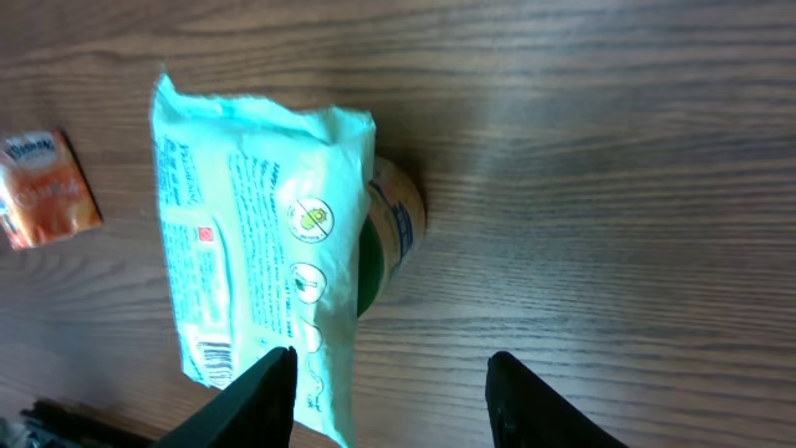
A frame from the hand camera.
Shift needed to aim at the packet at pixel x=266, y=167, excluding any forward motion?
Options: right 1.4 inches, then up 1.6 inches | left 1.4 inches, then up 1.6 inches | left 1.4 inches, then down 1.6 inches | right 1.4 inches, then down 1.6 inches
left 1.4 inches, then up 1.6 inches

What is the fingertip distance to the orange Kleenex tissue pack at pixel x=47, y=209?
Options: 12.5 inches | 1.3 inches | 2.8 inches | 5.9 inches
12.5 inches

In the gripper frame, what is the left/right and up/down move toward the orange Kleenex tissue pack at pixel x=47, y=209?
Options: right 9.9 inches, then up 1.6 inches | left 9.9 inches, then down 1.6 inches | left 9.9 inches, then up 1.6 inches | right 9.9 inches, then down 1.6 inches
left 9.9 inches, then down 1.6 inches

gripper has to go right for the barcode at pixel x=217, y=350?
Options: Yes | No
No

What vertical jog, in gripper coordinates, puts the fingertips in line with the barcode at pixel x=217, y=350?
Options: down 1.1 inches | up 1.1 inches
down 1.1 inches

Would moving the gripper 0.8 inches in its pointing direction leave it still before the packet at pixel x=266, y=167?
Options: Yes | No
Yes

